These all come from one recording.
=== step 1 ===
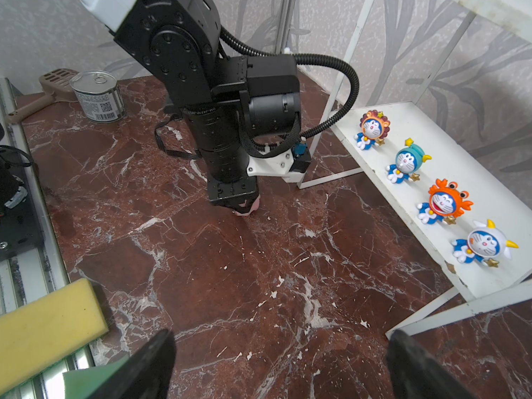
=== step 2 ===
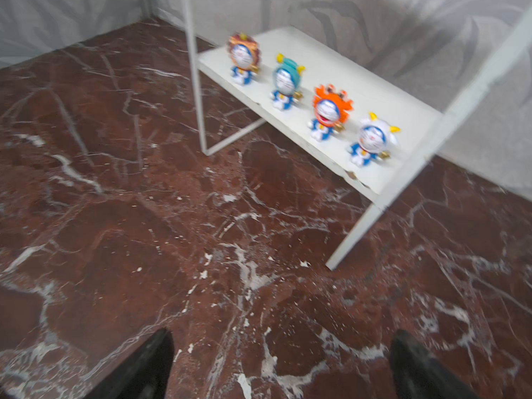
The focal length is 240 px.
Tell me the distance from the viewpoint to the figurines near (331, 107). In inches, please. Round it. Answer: 9
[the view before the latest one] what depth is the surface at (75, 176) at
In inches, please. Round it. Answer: 17
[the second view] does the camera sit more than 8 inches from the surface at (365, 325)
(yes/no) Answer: Yes
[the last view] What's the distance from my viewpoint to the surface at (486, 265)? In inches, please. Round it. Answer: 15
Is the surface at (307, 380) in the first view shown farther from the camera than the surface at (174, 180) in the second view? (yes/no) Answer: No
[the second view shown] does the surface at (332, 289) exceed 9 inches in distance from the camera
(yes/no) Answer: Yes
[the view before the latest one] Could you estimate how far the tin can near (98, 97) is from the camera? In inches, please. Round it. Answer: 18
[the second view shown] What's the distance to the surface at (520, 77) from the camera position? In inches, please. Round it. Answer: 16
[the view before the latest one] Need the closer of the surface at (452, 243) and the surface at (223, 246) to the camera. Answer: surface at (452, 243)
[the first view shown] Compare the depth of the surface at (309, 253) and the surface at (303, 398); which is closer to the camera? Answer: surface at (303, 398)
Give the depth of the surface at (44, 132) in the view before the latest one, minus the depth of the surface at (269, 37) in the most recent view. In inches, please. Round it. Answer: 4
